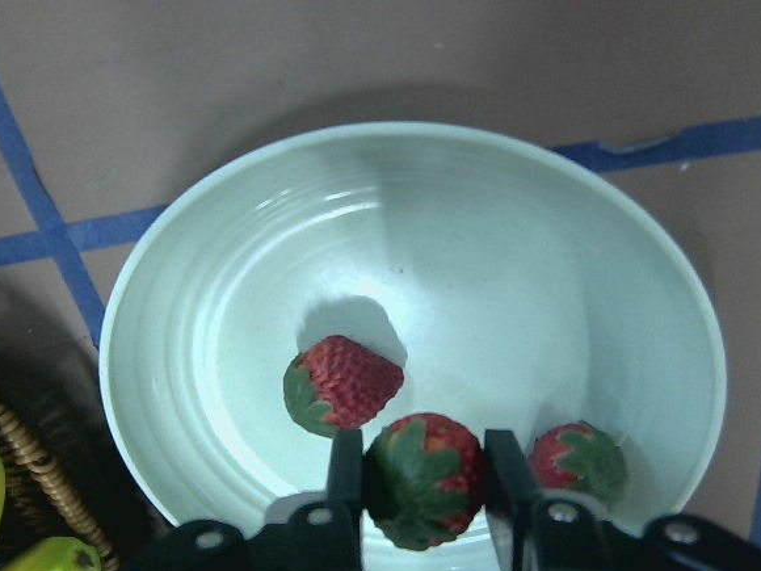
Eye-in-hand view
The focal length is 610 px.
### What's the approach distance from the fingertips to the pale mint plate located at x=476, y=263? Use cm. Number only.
3.9

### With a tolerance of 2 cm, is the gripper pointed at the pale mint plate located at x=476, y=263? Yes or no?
No.

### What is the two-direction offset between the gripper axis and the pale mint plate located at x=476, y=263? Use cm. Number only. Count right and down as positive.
(1.7, -4.7)

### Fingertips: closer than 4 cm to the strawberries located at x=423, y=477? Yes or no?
Yes.

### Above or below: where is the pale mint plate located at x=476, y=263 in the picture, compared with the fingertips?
Above.

